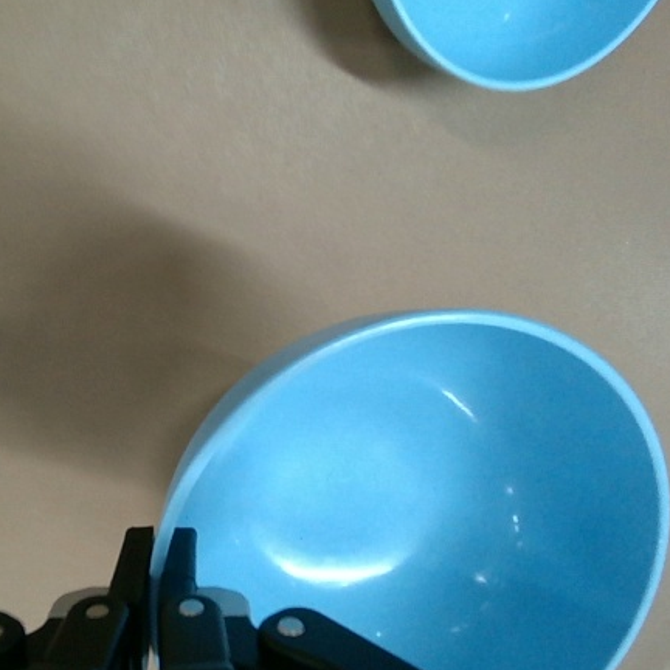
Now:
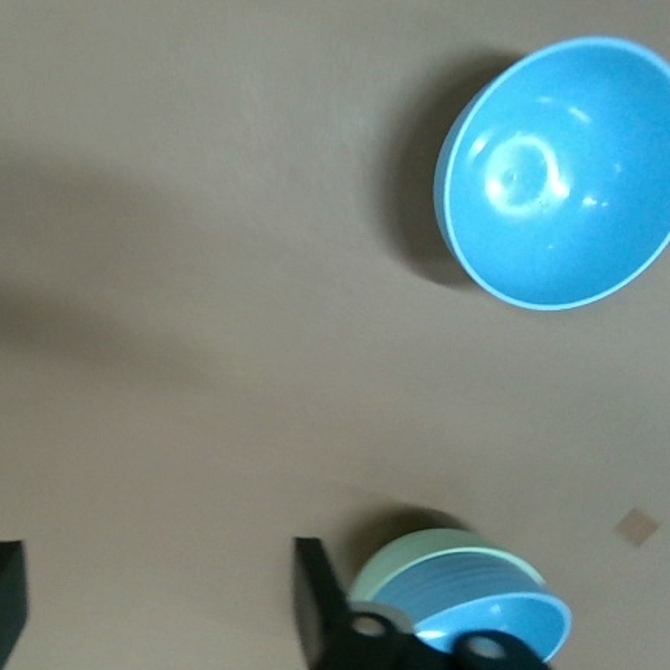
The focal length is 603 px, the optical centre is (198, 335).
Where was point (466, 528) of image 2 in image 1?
hidden
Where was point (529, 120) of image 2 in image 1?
out of view
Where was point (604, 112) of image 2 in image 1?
out of view
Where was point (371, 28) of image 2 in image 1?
out of view
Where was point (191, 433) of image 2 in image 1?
[11, 263]
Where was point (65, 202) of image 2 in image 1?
out of view
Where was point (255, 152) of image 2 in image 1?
out of view
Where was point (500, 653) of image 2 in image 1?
on the gripper
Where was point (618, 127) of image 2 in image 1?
out of view
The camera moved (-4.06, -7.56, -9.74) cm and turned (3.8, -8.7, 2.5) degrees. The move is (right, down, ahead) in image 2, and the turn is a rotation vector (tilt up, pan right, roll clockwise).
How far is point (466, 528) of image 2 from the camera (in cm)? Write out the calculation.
Same point in image 1: hidden, so can't triangulate
Depth by eye: about 42.4 cm
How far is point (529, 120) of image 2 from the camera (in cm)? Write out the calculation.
Same point in image 1: out of view, so can't triangulate
Depth by eye: about 33.1 cm
